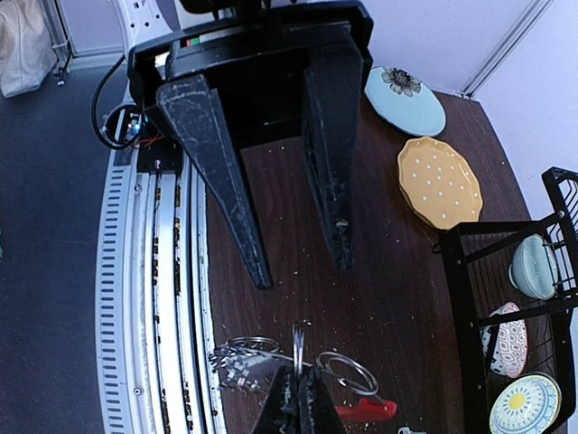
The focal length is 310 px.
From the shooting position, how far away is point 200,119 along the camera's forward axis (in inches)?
3.68

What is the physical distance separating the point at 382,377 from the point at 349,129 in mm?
387

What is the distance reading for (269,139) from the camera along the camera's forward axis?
152 mm

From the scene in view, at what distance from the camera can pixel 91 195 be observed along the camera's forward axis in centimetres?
37.9

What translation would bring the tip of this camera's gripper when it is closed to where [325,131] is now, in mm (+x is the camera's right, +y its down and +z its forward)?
(9, -82, 6)

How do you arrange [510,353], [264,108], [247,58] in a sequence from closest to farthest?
[247,58]
[264,108]
[510,353]

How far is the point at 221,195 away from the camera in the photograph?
96 mm

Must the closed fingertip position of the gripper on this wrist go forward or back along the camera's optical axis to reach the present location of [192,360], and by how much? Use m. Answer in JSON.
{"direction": "forward", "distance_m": 0.241}

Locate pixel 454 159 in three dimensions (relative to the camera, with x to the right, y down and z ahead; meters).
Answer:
(0.324, -0.110, 0.550)

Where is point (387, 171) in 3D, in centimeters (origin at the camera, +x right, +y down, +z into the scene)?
(16.5, -7.5, 51.3)

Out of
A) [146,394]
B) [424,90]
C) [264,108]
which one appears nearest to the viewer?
[264,108]

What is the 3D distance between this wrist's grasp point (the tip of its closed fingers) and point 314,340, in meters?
0.30

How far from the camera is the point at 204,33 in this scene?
0.10 meters

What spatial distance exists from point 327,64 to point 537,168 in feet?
2.39

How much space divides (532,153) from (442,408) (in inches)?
23.36

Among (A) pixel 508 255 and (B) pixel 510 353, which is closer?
(B) pixel 510 353

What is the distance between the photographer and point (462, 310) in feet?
1.28

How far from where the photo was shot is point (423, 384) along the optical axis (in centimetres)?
37.7

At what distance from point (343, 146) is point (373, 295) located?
36.1 cm

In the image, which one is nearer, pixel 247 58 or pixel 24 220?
pixel 247 58

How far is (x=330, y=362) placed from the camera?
36.7 centimetres

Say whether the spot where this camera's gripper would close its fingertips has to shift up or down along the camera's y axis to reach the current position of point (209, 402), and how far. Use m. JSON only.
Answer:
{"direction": "down", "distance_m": 0.174}

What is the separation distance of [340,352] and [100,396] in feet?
1.05

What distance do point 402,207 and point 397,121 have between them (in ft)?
0.60

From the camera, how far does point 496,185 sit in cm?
57.6

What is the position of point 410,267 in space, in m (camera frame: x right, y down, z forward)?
(0.183, 0.082, 0.449)

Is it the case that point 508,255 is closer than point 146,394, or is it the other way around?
point 146,394
